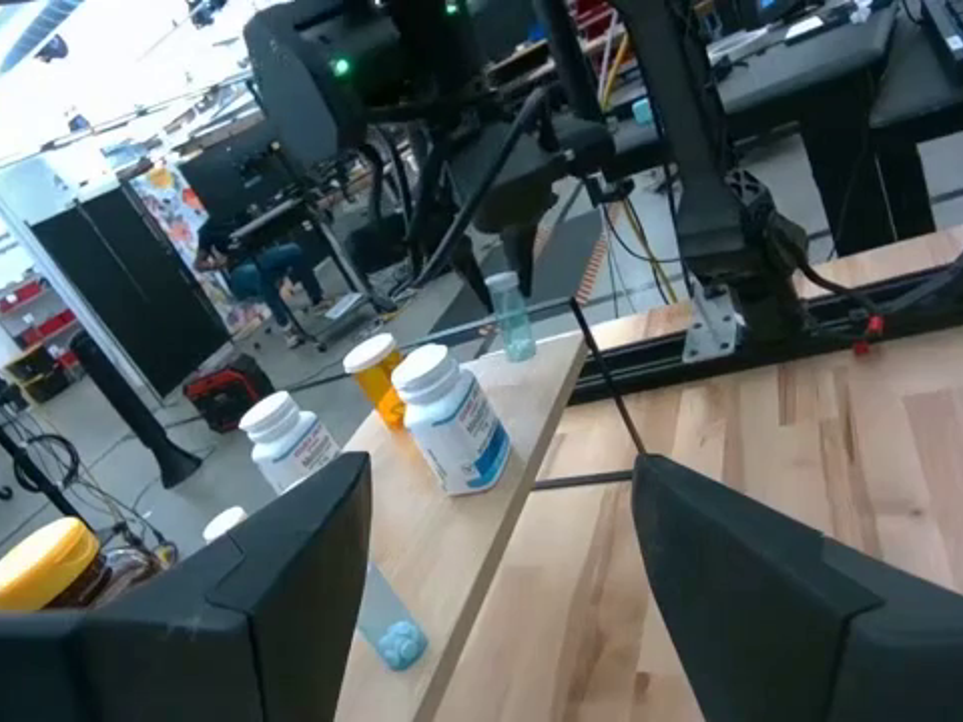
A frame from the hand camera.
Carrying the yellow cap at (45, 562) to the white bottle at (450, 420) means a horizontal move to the right in the frame.
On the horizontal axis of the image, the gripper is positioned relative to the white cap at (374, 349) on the right.
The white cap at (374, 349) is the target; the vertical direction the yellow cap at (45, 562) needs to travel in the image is up.
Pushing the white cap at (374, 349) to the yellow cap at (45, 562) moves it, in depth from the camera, closer
